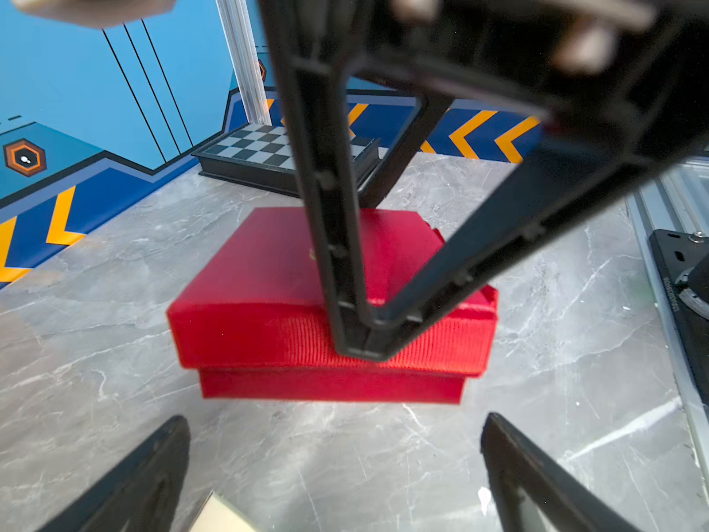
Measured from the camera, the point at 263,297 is 3.0 inches away.
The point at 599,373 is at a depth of 10.3 inches.
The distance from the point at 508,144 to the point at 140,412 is 25.8 inches.
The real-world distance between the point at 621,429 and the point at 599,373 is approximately 1.6 inches.
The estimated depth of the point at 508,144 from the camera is 22.3 inches.
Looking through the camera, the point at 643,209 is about 16.1 inches away.
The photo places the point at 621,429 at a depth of 9.1 inches.
